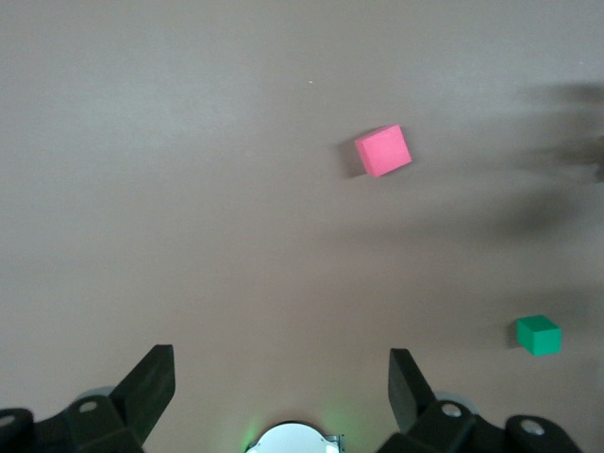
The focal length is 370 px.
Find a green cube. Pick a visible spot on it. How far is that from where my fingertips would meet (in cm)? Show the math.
Where the fingertips would meet: pixel (281, 368), depth ≈ 16.4 cm
Green cube: pixel (538, 334), depth ≈ 64.4 cm
Ahead = object depth - fingertip depth = 64.4 - 16.4 = 48.0 cm
Right of the fingertips ≈ 42.5 cm
Down from the fingertips ≈ 12.3 cm
Total distance = sqrt(ahead^2 + right^2 + down^2) = sqrt(48.0^2 + 42.5^2 + 12.3^2) = 65.3 cm
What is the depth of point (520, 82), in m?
0.584
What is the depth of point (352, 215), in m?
0.628
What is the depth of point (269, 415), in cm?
72.1
